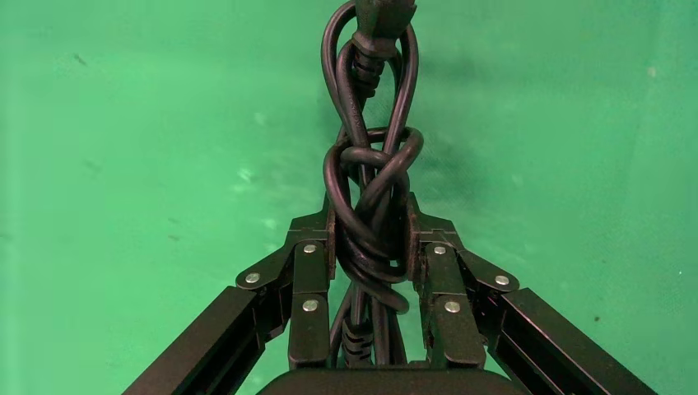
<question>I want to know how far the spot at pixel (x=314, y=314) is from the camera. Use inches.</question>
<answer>3.6</answer>
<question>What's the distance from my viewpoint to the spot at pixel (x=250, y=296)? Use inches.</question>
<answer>4.0</answer>
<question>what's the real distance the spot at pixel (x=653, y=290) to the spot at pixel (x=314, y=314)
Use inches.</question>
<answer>7.8</answer>
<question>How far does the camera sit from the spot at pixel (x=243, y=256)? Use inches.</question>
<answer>8.0</answer>
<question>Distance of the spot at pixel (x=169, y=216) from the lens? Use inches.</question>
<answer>8.1</answer>
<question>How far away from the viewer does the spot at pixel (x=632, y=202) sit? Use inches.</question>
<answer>7.3</answer>
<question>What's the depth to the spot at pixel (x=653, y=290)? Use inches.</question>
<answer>7.5</answer>
